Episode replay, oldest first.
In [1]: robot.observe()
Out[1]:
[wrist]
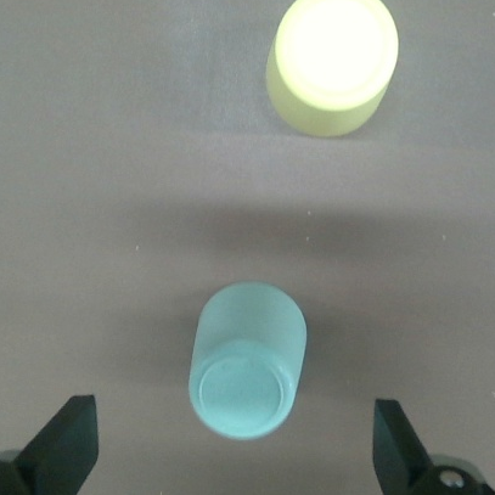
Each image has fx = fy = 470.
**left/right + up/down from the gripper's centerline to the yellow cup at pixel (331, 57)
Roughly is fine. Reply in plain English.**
Roughly 4 centimeters to the right and 14 centimeters up.

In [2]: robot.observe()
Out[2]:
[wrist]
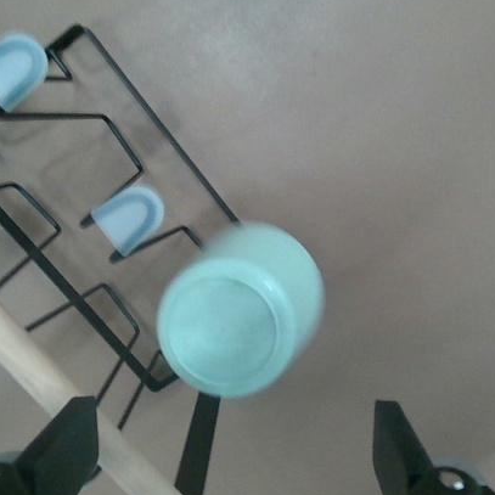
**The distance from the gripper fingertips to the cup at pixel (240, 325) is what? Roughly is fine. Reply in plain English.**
4 centimeters, roughly.

